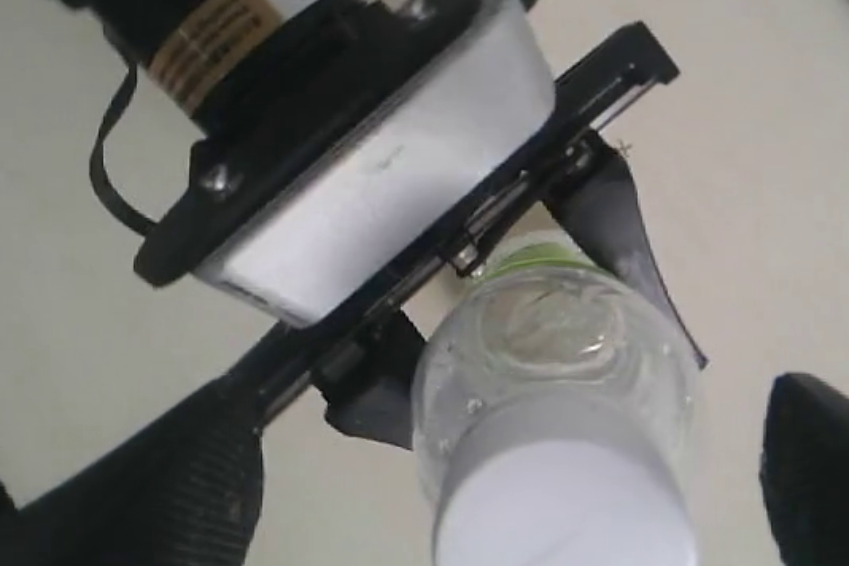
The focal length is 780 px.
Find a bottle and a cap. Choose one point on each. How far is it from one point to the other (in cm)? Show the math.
Bottle: at (552, 388), depth ~ 13.7 cm
Cap: at (563, 531), depth ~ 11.5 cm
Offset in the image plane ~ 1.6 cm
Depth offset = 13.7 - 11.5 = 2.2 cm
Distance = sqrt(offset in the image plane**2 + depth offset**2) = sqrt(1.6**2 + 2.2**2) = 2.7 cm
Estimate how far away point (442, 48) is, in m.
0.137
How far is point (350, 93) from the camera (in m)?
0.140
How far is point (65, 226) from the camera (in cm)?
36.0
